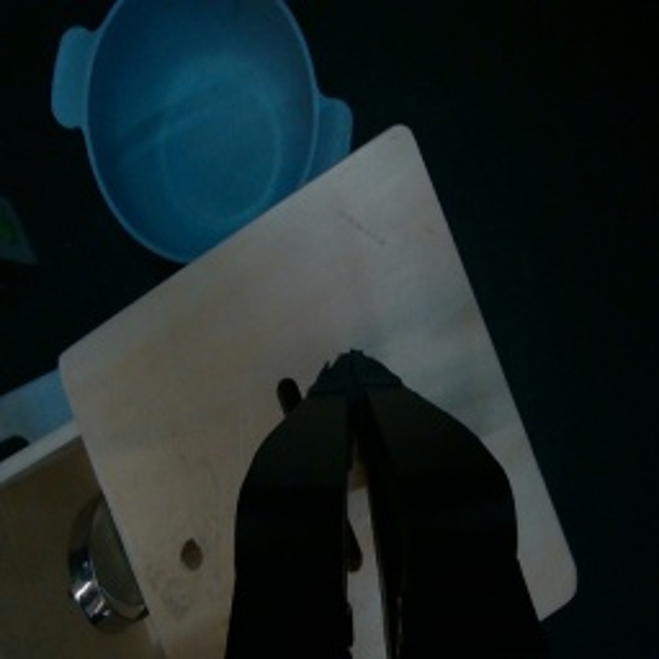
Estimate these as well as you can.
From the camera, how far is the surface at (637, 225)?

0.246 m

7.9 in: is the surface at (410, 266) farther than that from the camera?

no

